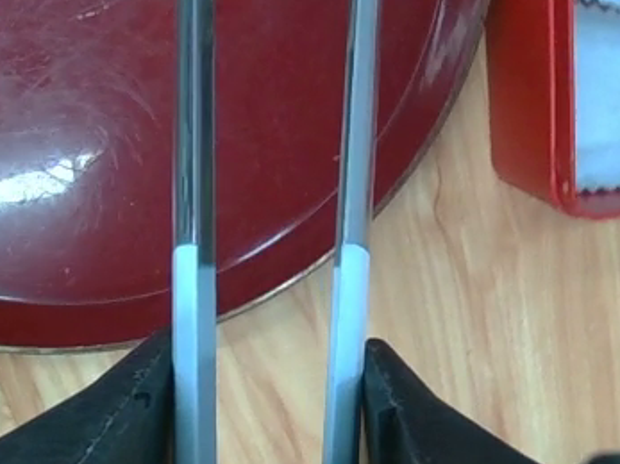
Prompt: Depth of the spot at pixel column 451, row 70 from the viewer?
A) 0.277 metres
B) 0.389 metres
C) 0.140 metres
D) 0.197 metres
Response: A

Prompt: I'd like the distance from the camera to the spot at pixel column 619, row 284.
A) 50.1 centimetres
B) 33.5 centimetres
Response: B

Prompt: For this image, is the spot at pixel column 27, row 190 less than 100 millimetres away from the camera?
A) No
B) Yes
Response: A

